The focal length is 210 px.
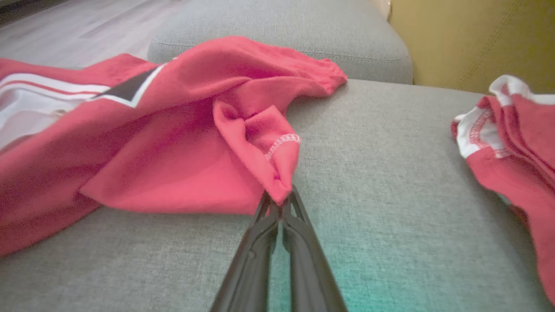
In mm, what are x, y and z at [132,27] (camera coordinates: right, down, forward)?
(-955, -958, 1353)

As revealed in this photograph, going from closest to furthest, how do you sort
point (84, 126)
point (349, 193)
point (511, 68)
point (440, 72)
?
point (84, 126), point (349, 193), point (511, 68), point (440, 72)

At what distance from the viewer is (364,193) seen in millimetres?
130

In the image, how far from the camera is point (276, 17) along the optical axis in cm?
42.3

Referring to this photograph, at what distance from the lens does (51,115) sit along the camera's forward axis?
0.376ft

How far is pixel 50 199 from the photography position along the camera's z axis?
89mm

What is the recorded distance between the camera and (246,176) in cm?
11.3

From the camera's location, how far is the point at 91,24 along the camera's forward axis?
139.8 cm

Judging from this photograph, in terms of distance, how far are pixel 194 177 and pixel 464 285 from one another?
0.14 metres

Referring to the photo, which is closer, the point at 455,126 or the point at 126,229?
the point at 126,229

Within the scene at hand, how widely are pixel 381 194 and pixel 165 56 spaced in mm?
447

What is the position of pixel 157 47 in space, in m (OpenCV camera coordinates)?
(-0.229, -0.239, 0.397)

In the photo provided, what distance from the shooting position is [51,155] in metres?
0.08

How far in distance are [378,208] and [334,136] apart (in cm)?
6.5

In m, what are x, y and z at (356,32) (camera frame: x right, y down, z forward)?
(0.154, -0.276, 0.411)

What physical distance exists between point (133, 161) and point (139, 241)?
3.9 centimetres

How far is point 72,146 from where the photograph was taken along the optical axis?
87 millimetres

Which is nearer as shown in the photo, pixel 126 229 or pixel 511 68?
pixel 126 229

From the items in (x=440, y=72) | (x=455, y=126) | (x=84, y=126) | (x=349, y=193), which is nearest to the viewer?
(x=84, y=126)

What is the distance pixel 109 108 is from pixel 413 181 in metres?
0.17

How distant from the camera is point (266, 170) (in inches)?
3.83

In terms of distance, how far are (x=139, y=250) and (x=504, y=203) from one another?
0.21 m

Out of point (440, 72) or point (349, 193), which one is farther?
point (440, 72)
